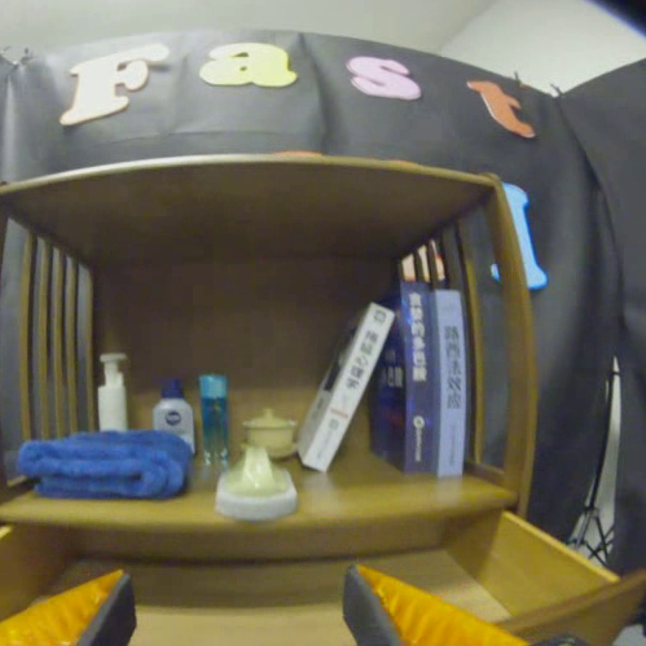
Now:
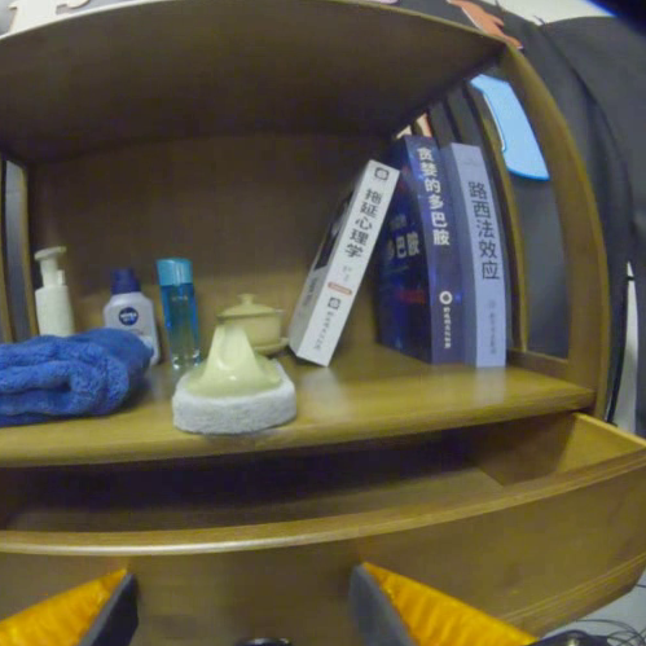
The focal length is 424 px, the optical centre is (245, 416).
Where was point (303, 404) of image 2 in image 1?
[303, 502]
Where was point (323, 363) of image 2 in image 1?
[322, 469]
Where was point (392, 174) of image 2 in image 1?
[388, 316]
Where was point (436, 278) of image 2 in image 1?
[412, 407]
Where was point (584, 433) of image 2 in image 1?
[507, 527]
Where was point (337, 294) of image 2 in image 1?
[336, 417]
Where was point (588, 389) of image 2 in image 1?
[514, 493]
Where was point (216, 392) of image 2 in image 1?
[245, 494]
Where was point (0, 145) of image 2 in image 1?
[74, 250]
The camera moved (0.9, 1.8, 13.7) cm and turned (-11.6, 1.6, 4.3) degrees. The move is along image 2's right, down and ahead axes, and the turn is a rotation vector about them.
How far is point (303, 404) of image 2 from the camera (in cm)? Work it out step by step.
Match in image 1: (303, 502)
Lens distortion: too large to triangulate
Depth ≈ 28.0 cm
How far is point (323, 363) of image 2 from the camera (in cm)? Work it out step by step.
Match in image 1: (322, 469)
Lens distortion: too large to triangulate
Depth ≈ 40.4 cm
